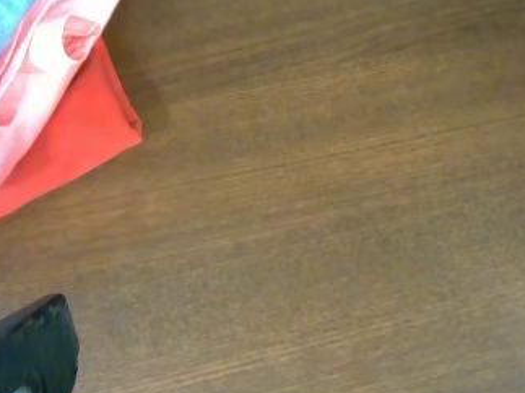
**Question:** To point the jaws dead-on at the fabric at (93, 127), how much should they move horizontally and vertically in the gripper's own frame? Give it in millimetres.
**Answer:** 137 mm left, 56 mm down

